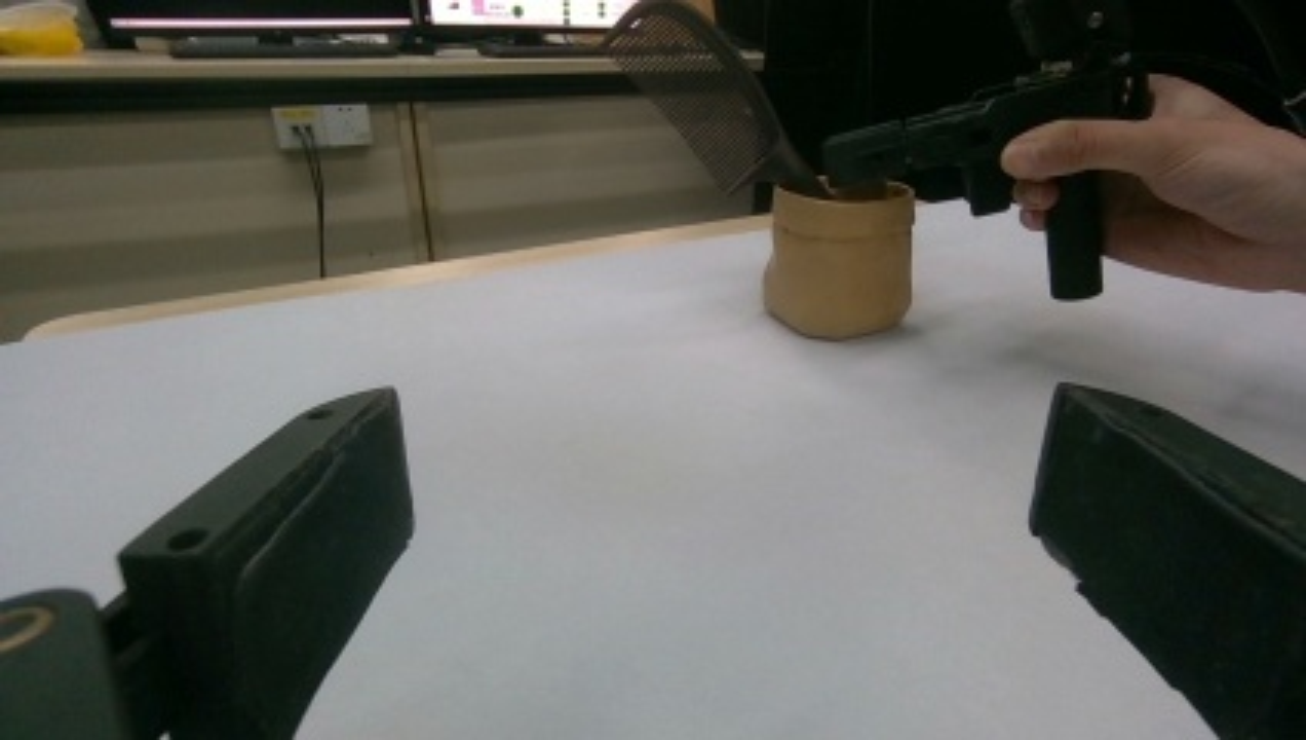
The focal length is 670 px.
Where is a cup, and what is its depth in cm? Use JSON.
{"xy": [836, 279], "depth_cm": 35.7}
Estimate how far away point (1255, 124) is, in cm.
26.8
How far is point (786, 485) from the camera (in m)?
0.26
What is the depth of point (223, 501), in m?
0.06
